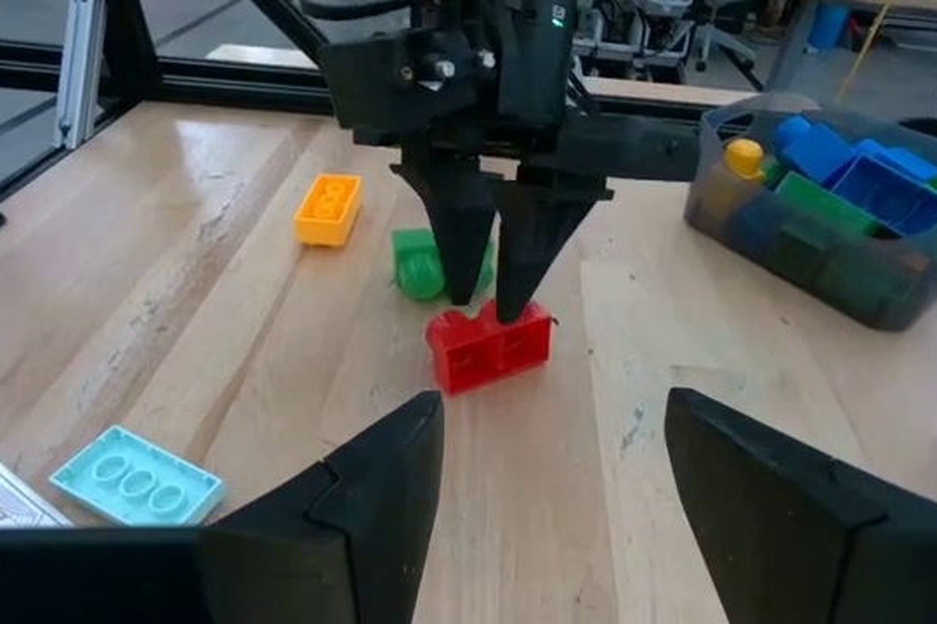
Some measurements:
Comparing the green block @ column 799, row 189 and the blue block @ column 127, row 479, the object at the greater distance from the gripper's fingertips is the green block.
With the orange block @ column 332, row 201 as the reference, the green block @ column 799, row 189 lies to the right in the picture.
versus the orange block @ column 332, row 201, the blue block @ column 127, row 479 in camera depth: closer
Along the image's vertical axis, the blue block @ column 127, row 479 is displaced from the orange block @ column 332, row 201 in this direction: down.
